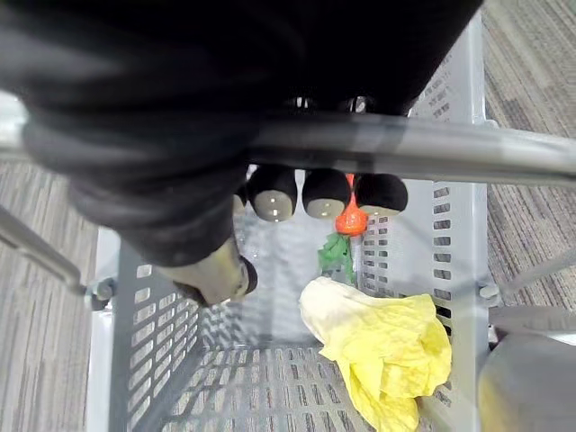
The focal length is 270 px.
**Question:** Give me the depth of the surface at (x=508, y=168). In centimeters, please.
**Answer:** 8.0cm.

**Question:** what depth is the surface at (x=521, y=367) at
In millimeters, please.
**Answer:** 165mm.

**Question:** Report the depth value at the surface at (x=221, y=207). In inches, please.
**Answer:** 2.7in.

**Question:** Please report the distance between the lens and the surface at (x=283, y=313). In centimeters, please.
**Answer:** 38.3cm.

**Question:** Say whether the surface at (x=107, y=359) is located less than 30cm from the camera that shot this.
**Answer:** Yep.

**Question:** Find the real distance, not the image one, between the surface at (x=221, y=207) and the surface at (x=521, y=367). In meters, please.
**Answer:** 0.211m.

